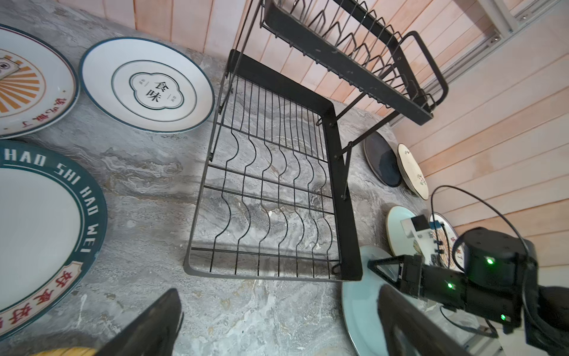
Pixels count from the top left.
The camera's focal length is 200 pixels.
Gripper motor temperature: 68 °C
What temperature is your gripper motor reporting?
My gripper motor is reporting 68 °C.
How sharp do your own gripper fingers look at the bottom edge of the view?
Blurry and out of focus.
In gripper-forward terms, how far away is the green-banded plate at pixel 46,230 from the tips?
About 13 centimetres along the axis.
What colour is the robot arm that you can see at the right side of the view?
The robot arm at the right is black.
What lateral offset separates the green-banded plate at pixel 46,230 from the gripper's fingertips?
Estimate: 27 centimetres left.
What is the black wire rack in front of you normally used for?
It is normally used for holding dishes upright while they dry or are stored.
